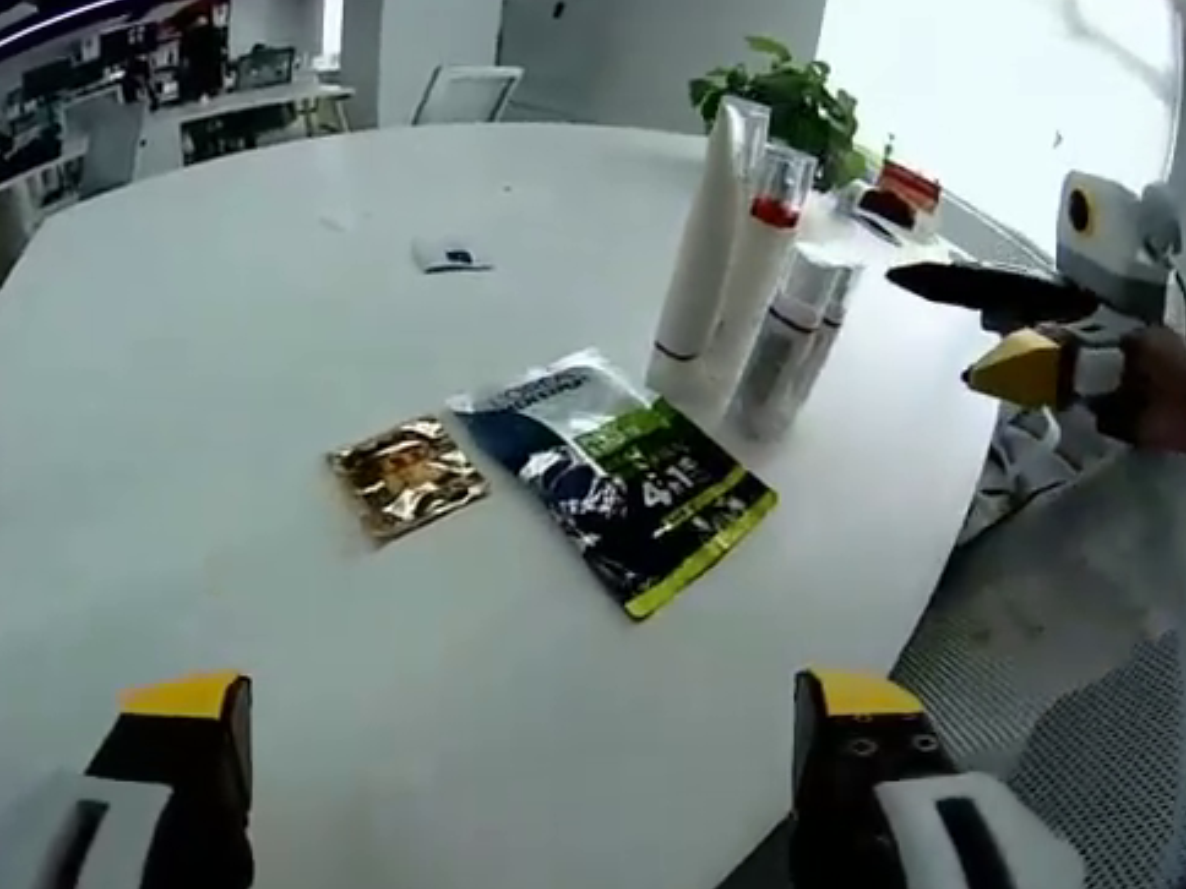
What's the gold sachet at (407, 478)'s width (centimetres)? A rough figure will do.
6
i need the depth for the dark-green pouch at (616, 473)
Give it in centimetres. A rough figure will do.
26
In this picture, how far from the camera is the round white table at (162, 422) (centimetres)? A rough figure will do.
26
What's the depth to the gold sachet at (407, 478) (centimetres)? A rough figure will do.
25
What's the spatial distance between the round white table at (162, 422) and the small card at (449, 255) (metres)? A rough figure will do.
0.29
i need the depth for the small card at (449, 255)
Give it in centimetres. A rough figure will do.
44
